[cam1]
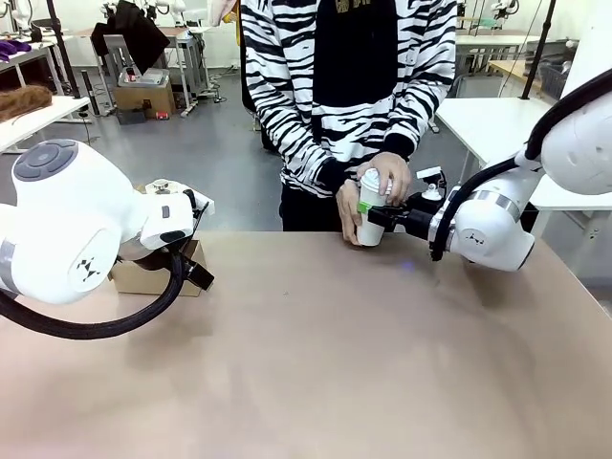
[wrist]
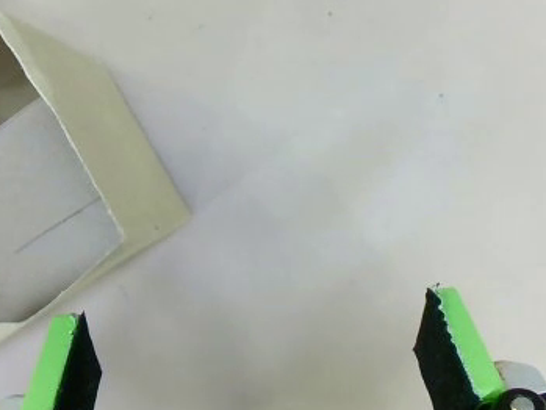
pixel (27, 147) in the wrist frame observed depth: 9.7 inches.
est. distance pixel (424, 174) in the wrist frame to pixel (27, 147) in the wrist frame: 7.1 inches.
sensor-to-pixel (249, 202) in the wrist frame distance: 9.4 inches.
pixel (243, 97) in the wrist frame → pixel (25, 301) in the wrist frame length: 5.4 inches.
